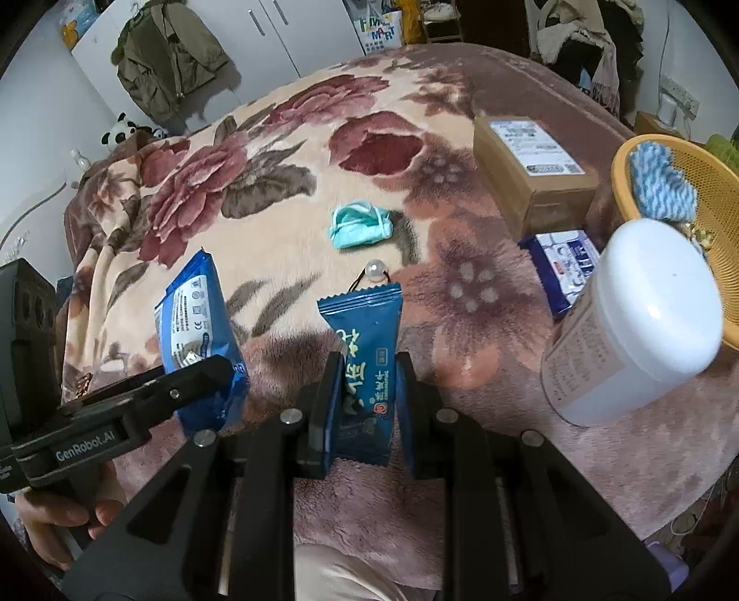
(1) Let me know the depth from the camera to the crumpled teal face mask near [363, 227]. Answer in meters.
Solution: The camera is 0.32 meters from the crumpled teal face mask near [363, 227].
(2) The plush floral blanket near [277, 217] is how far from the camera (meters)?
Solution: Somewhere near 0.43 meters.
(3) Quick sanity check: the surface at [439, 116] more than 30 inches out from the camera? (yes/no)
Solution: no
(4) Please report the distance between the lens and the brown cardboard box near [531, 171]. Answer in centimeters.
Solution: The brown cardboard box near [531, 171] sits about 23 centimeters away.
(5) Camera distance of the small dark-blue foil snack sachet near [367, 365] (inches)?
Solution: Its depth is about 4 inches.
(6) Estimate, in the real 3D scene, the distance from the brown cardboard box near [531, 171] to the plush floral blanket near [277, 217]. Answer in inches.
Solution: approx 14 inches
